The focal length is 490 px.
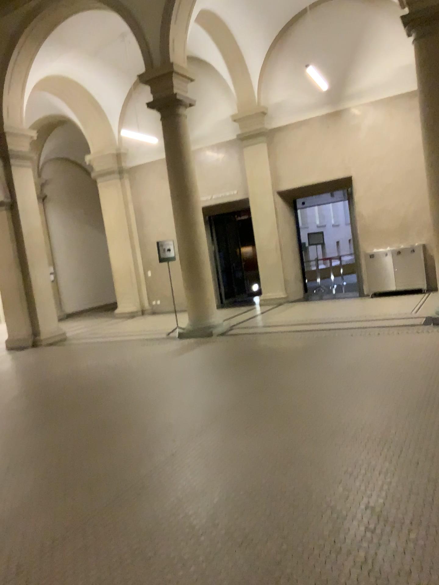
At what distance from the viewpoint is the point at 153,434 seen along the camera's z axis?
3.99 meters

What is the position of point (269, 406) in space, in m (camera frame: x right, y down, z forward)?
(0.45, 1.06, 4.28)

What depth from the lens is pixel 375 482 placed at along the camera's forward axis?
9.11 ft

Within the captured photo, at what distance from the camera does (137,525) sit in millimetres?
2660

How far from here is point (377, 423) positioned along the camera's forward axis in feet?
11.8

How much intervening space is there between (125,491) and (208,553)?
0.91 metres

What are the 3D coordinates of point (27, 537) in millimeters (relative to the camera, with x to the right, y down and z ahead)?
(-1055, 1386, 2701)

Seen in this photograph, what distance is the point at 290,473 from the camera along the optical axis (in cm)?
302

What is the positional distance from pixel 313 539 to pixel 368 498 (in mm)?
467

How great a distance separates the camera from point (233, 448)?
3508 millimetres

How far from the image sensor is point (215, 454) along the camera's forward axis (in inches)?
135

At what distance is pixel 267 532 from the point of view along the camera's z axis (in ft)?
7.97

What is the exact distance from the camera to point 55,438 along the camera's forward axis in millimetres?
4223

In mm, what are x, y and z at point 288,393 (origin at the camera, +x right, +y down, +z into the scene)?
(652, 1002, 4582)
